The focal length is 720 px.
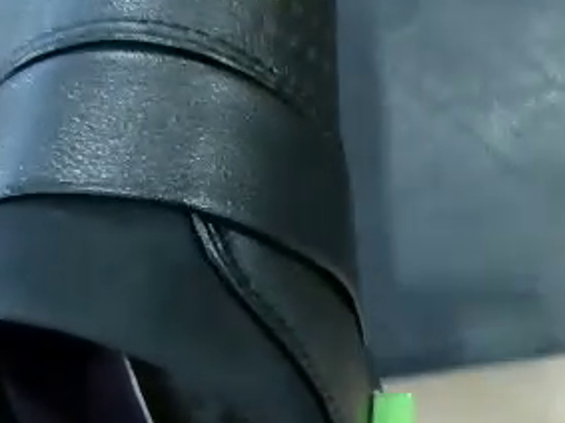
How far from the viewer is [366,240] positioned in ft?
0.966

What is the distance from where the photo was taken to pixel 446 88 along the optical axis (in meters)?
0.287

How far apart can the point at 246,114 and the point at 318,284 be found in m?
0.027

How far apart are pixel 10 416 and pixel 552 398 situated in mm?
283

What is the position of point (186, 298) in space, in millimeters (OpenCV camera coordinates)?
(-12, 11, 91)

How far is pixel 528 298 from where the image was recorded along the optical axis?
27.6cm

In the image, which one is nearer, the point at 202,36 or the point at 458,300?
the point at 202,36

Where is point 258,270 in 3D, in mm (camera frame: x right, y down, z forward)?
(-3, 8, 97)

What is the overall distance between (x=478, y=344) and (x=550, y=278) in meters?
0.039

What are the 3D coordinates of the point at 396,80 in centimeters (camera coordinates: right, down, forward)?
(4.6, -5.4, 29.3)

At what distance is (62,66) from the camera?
102mm

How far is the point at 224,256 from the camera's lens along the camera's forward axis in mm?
94

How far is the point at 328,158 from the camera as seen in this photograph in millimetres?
112

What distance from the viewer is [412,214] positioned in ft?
0.950

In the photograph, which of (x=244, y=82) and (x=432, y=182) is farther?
(x=432, y=182)

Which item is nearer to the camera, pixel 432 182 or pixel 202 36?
pixel 202 36

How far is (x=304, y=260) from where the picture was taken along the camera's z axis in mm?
104

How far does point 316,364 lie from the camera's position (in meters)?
0.100

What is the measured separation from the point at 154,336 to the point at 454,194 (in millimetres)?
215

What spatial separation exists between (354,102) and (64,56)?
0.678ft
